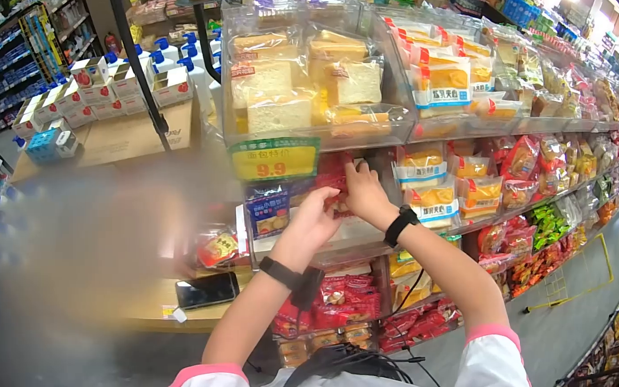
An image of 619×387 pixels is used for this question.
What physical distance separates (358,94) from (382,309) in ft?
1.739

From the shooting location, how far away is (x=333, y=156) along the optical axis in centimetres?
54.9

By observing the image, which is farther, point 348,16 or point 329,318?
point 329,318

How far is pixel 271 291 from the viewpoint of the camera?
0.354 meters

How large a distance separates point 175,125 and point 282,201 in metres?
0.324

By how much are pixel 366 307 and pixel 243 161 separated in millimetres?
457

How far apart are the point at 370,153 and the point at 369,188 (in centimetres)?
20.4

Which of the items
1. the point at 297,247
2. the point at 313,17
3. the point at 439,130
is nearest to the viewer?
the point at 297,247

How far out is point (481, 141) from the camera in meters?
0.624

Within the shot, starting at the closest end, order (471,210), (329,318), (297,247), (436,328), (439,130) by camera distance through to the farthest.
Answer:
1. (297,247)
2. (439,130)
3. (471,210)
4. (329,318)
5. (436,328)

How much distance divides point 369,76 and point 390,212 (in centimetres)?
24.1

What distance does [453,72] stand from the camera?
0.395m

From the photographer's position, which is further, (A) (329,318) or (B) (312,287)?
(A) (329,318)

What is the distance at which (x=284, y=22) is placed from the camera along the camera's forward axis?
1.599ft

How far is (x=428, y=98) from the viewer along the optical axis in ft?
1.359

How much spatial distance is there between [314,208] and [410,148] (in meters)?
0.267

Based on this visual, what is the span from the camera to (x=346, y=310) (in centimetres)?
62.5

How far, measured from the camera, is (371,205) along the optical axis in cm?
43.3

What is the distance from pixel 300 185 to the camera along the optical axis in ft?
1.784

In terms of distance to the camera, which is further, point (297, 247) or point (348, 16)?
point (348, 16)

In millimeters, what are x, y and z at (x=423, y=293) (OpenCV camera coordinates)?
(318, 282, 683)

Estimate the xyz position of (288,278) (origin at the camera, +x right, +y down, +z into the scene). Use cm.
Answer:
(-3.0, 12.1, 37.8)

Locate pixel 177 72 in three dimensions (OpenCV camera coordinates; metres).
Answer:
(-0.336, -0.302, 0.590)
